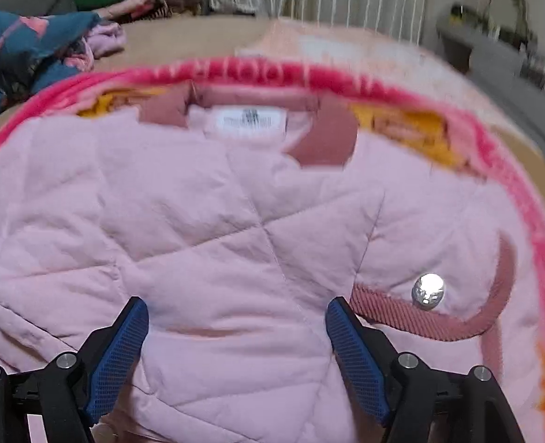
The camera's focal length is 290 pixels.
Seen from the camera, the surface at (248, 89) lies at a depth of 41.1 cm.
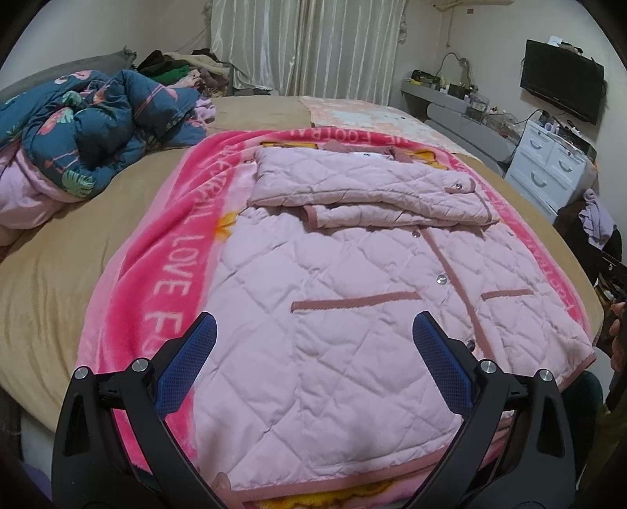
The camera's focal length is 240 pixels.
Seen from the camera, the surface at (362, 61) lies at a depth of 213.4 cm.
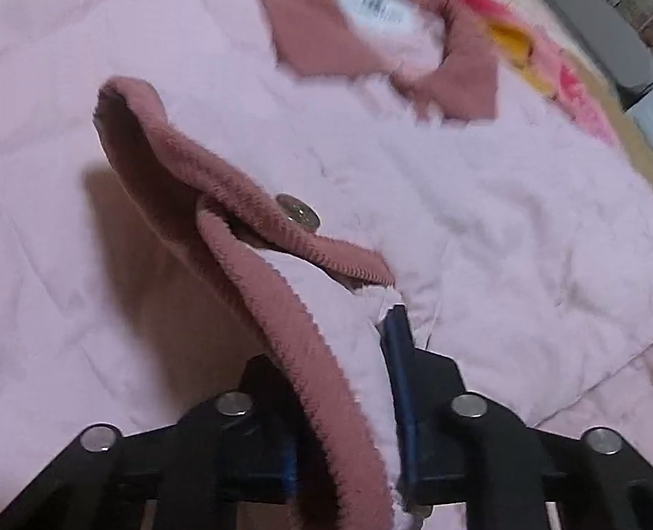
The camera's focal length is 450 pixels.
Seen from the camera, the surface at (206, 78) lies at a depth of 20.3 cm.
